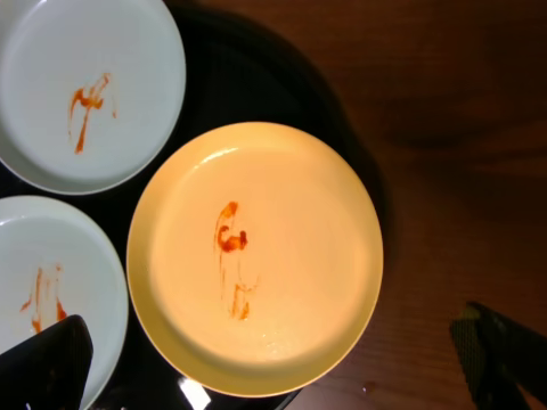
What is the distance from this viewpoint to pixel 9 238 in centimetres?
29.9

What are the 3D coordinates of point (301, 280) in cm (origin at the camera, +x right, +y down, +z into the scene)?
(1.9, 5.2, 25.6)

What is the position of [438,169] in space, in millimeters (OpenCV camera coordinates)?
(119, -26, 271)

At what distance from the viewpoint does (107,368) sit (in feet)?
0.866

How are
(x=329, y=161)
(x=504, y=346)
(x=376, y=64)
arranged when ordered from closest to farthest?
1. (x=504, y=346)
2. (x=329, y=161)
3. (x=376, y=64)

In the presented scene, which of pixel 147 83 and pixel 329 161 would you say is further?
pixel 147 83

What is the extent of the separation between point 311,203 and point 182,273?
0.356ft

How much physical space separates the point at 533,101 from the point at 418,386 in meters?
0.217

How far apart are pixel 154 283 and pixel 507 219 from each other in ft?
0.844

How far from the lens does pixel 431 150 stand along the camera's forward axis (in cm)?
27.3

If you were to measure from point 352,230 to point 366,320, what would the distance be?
0.192 ft

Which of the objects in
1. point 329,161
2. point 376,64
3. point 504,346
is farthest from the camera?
point 376,64

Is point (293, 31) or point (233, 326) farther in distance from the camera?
point (293, 31)

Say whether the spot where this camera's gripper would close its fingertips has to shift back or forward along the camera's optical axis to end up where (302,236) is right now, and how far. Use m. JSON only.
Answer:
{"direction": "forward", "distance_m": 0.166}

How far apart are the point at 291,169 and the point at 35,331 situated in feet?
0.782

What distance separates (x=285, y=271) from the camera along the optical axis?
0.260 m

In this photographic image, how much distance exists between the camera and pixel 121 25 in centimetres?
29.3

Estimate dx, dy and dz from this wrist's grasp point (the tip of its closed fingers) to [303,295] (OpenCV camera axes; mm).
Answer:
(24, 28, 159)

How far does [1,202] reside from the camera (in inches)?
11.34

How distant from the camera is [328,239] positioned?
25.6 cm

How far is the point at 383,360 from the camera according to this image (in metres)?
0.260

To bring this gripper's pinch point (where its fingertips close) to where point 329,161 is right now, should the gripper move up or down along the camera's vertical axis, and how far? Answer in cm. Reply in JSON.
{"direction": "up", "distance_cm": 6.4}

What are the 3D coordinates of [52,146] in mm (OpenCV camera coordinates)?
(-185, -49, 303)

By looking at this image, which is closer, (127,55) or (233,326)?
(233,326)

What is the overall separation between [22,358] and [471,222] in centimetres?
27.1

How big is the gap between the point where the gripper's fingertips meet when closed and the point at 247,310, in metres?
0.172

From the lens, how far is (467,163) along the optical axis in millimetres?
269
